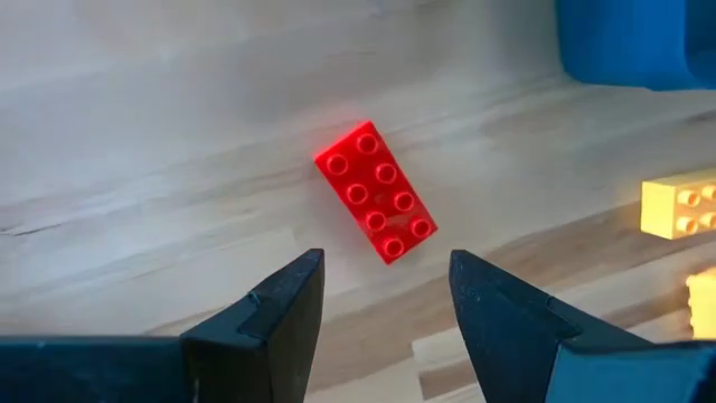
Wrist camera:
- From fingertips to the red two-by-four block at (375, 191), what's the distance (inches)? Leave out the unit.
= 2.6
